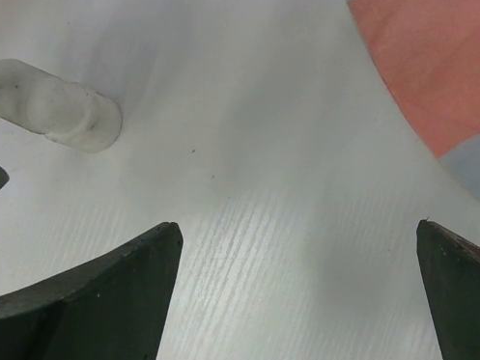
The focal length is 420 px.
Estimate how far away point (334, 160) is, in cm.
23.7
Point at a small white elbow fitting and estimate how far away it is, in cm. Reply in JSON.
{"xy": [42, 103], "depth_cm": 21.7}
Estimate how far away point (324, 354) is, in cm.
22.6
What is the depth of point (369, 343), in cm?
22.2
